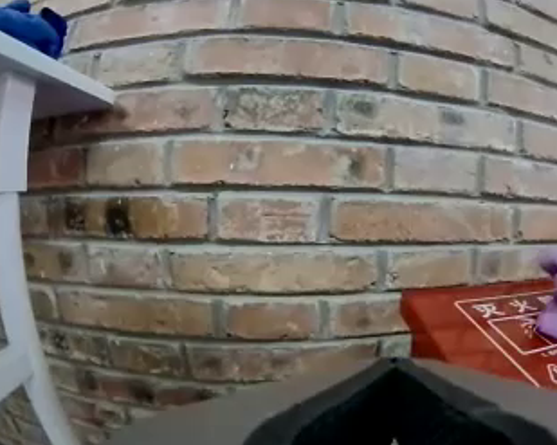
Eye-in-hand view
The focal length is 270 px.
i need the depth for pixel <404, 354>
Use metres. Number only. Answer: 0.290
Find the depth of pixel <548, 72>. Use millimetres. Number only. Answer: 223
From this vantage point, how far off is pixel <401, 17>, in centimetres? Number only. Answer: 25.6
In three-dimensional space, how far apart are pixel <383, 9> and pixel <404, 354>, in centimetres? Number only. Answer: 42.4
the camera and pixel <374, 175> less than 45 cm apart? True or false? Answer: True.
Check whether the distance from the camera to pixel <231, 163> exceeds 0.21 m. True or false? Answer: True.
